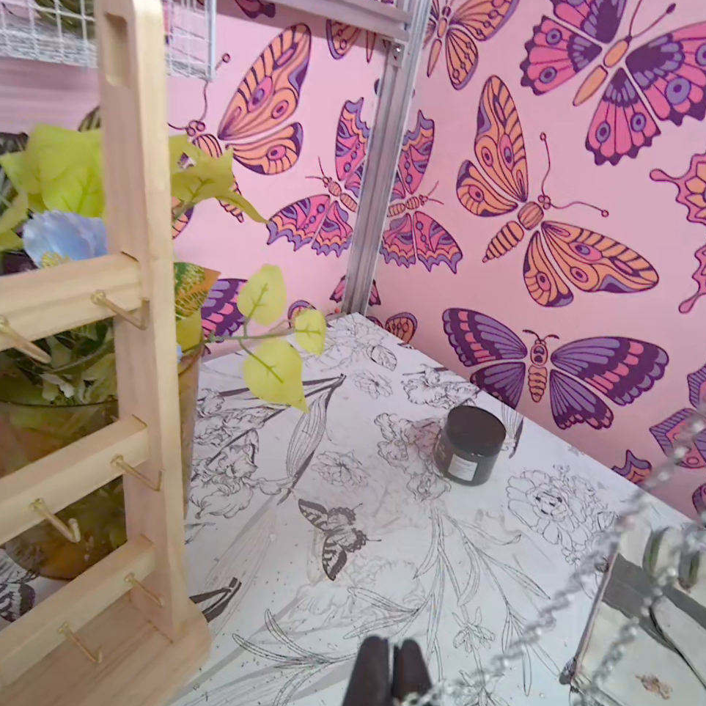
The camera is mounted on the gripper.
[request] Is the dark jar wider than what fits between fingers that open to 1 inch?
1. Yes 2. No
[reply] 1
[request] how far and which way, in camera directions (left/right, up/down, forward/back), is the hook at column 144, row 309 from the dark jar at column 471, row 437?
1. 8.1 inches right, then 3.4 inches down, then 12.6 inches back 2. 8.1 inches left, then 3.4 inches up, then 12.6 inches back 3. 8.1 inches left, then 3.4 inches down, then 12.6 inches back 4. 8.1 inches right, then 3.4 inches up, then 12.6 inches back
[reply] 2
